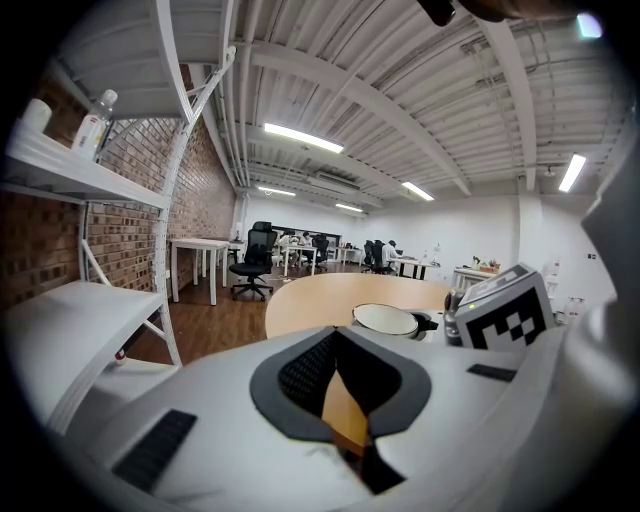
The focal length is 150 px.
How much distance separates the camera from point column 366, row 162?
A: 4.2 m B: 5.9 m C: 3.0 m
C

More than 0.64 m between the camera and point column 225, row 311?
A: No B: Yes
B

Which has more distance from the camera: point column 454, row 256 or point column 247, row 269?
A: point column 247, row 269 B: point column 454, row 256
B

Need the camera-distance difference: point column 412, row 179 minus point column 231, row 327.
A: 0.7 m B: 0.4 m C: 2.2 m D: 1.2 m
C

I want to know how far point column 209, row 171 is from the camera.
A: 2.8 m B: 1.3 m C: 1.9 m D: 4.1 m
C

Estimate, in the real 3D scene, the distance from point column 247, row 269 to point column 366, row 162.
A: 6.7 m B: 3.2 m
B

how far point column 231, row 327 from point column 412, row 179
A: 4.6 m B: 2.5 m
A

